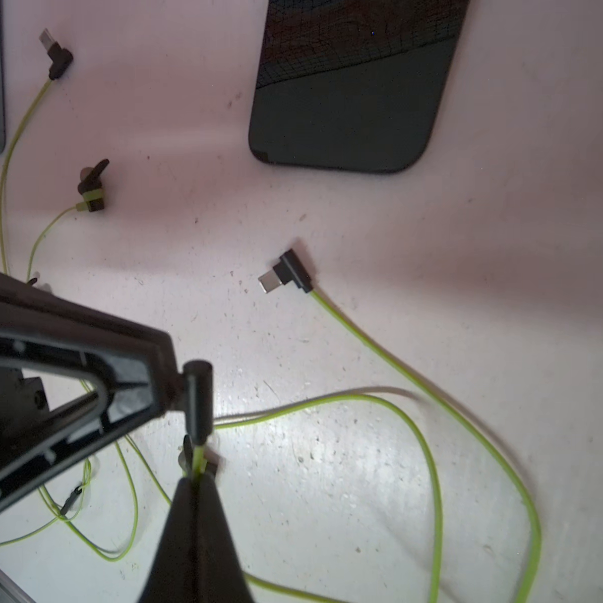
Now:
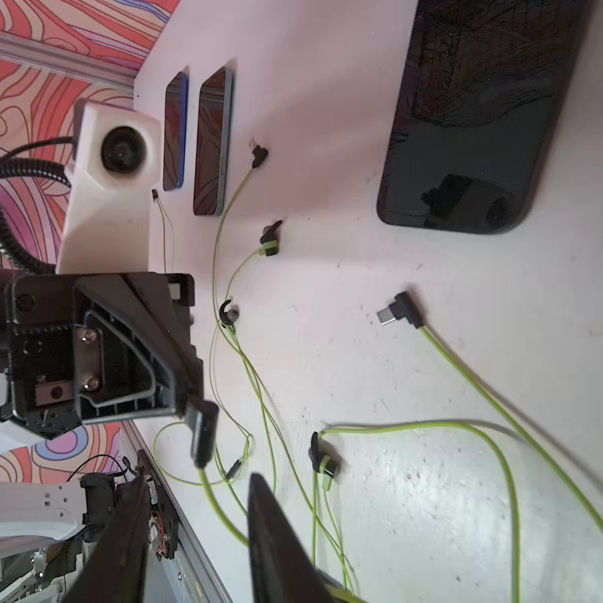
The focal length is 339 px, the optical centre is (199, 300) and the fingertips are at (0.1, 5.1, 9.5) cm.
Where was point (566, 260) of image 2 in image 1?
[466, 203]
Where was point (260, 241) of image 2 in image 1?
[78, 190]
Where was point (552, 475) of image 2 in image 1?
[455, 429]
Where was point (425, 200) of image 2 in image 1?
[308, 133]
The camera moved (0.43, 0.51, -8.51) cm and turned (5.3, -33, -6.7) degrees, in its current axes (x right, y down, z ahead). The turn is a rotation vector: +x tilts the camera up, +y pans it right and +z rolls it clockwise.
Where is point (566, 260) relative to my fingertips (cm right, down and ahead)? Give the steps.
Match in image 1: (466, 203)
Lens distortion: small
Without the rotation = (466, 203) rotated by (-5.3, 33, 6.7) degrees = (1196, 222)
Parallax in x = 1196 - 566 = 630 px
Pixels from centre = 1196 - 199 = 997 px
Depth = (focal length * move right - pixels from centre * move ahead) / parallax = (339 * 0.43 - 997 * (-8.51)) / 630 = (145.77 - (-8484.47)) / 630 = 8630.24 / 630 = 13.7 cm
Right of the camera = (x - centre x) * depth / focal length = (566 - 199) * 13.7 / 339 = 14.8 cm
Down from the camera = (y - centre y) * depth / focal length = (260 - 300) * 13.7 / 339 = -1.6 cm
Offset = (right, down, depth) - fingertips = (14.8, -1.6, 13.7) - (0.1, 5.1, 9.5) = (14.7, -6.7, 4.2) cm
If I closed now, would that point be between the fingertips? no
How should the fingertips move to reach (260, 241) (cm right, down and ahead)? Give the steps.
Match in image 1: (78, 190)
Lens distortion: small
Without the rotation = (78, 190) rotated by (-5.3, 33, 6.7) degrees = (291, 225)
Parallax in x = 291 - 260 = 31 px
Pixels from centre = 291 - 199 = 92 px
Depth = (focal length * move right - pixels from centre * move ahead) / parallax = (339 * 0.43 - 92 * (-8.51)) / 31 = (145.77 - (-782.92)) / 31 = 928.69 / 31 = 30.0 cm
Right of the camera ≈ 5.4 cm
Down from the camera ≈ -4.9 cm
Offset = (right, down, depth) - fingertips = (5.4, -4.9, 30.0) - (0.1, 5.1, 9.5) = (5.3, -10.0, 20.5) cm
If I closed now, would that point be between the fingertips? no
